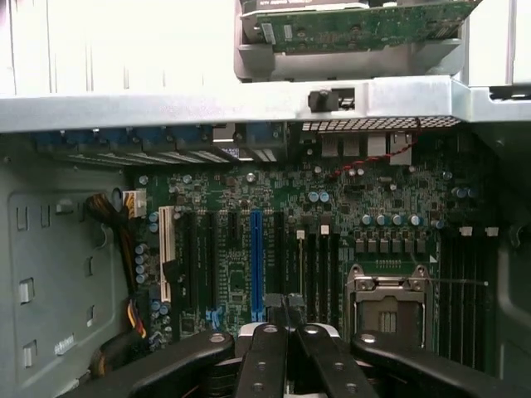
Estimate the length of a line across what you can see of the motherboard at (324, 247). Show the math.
Actual size ≈ 31.5 cm
Edge pixels: (136, 259), (491, 237)
Size in pixels = √((491 - 136)² + (259 - 237)²) = 356 px
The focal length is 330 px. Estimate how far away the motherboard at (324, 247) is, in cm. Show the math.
Depth = focal length · actual size / size in pixels = 330 · 31.5 / 356 = 29.2 cm
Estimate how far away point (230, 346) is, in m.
0.09
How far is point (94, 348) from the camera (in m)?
0.26
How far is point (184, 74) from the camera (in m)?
0.31
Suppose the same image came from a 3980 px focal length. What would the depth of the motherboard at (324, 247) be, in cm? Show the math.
Depth = focal length · actual size / size in pixels = 3980 · 31.5 / 356 = 352.2 cm
